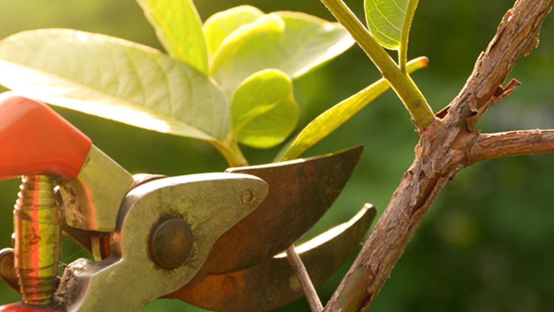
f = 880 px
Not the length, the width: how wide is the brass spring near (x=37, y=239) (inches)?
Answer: 0.4
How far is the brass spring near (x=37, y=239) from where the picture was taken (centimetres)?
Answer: 20.4
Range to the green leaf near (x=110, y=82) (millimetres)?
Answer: 215
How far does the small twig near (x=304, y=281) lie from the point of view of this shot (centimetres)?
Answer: 22.4
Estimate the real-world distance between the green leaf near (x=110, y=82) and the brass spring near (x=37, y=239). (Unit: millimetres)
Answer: 43
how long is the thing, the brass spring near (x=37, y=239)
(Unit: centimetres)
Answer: 3.0
